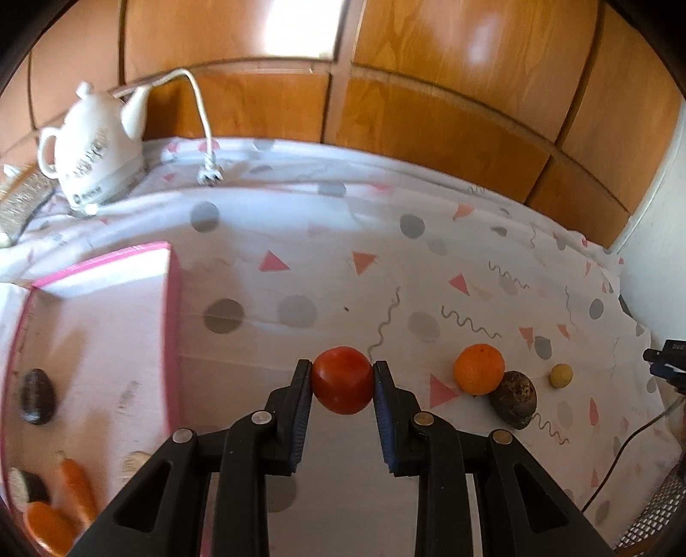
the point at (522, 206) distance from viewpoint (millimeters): 391
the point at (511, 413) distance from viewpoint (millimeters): 153
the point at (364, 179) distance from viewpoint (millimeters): 324
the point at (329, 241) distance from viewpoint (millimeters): 254
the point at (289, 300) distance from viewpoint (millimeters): 201
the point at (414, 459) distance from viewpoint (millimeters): 61
